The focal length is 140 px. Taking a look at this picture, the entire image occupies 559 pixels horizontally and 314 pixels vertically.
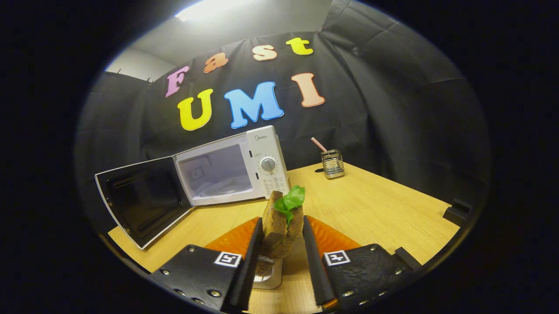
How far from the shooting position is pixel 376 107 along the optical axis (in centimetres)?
63.2

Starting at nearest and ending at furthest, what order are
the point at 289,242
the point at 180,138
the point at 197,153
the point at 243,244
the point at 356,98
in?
the point at 243,244 < the point at 289,242 < the point at 197,153 < the point at 356,98 < the point at 180,138

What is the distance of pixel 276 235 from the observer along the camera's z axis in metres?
0.106

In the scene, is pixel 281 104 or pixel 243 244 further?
pixel 281 104

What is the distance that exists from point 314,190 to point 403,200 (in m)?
0.275

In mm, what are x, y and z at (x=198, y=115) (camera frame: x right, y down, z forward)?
(-587, -369, 805)

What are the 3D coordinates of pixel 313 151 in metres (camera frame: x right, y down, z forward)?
(0.176, -0.072, 0.825)

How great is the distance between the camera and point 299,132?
813mm

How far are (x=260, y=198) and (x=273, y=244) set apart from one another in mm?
369

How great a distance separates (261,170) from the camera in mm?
407

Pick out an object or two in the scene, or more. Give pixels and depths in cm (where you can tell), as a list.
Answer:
- green lettuce leaf (291,200)
- small black block (456,211)
- wooden table (375,209): 24.7 cm
- small white stand (270,277)
- metal wire holder (333,163)
- orange plate (235,240): 9.2 cm

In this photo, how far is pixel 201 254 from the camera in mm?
58

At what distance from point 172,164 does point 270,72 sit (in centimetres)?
85.0

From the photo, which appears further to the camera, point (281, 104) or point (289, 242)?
point (281, 104)

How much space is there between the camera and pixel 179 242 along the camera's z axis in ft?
0.756

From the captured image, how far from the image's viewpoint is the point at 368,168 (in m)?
0.765

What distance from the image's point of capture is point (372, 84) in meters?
0.597

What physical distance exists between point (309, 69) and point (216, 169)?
2.964 ft
